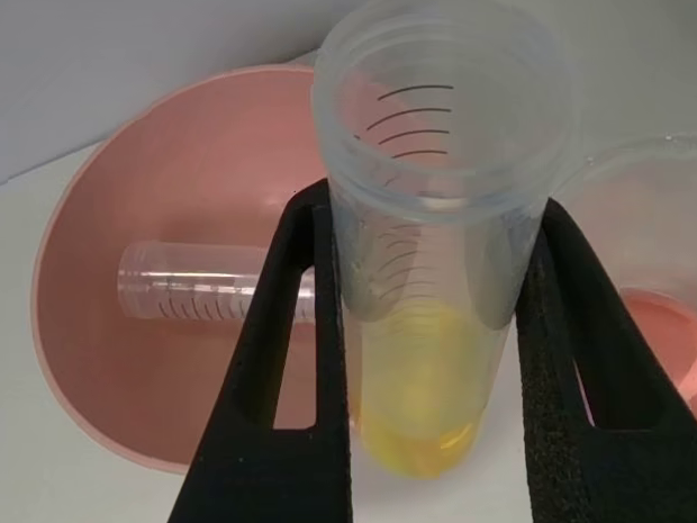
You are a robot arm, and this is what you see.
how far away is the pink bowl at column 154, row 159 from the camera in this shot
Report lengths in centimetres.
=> 29.0 centimetres.
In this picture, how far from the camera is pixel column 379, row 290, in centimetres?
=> 10.8 centimetres.
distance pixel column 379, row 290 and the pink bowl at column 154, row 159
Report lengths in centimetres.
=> 20.5 centimetres.
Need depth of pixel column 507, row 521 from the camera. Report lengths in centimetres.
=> 26.4 centimetres.
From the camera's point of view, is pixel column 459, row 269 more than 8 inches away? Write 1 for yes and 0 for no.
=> 0
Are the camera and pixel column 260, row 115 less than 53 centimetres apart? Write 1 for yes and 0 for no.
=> 1
